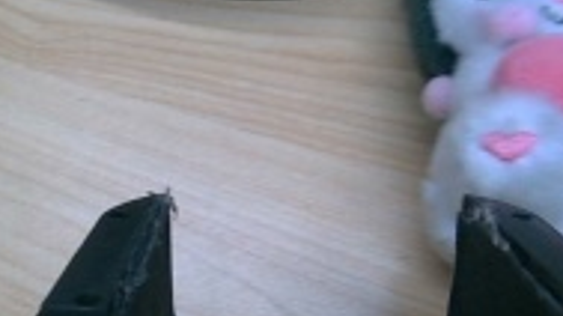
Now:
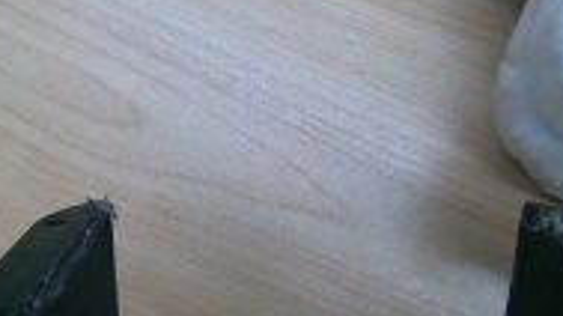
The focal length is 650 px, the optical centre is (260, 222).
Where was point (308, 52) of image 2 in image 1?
[262, 191]
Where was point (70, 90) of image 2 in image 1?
[50, 234]
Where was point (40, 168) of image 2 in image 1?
[20, 302]
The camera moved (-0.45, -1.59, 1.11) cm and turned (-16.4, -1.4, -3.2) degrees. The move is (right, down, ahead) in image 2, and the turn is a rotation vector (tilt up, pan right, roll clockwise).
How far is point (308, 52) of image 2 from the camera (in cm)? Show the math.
Same point in image 1: (262, 191)
Lens distortion: small
Corrected for the turn = (262, 191) rotated by (16.4, 1.4, 3.2) degrees = (286, -3)
Shift in y = -3 - 52 = -55 px
Pixels from centre = -3 - 222 = -225 px
Depth = (focal length · move down - pixels from centre · move ahead) / shift = (650 · (-1.59) - (-225) · 1.11) / (-55) = (-1033.5 - (-249.75)) / (-55) = -783.75 / (-55) = 14.2 cm
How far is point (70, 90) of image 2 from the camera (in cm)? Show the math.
Same point in image 1: (50, 234)
Lens distortion: small
Corrected for the turn = (50, 234) rotated by (16.4, 1.4, 3.2) degrees = (65, 32)
Shift in y = 32 - 90 = -58 px
Pixels from centre = 32 - 222 = -190 px
Depth = (focal length · move down - pixels from centre · move ahead) / shift = (650 · (-1.59) - (-190) · 1.11) / (-58) = (-1033.5 - (-210.9)) / (-58) = -822.6 / (-58) = 14.2 cm
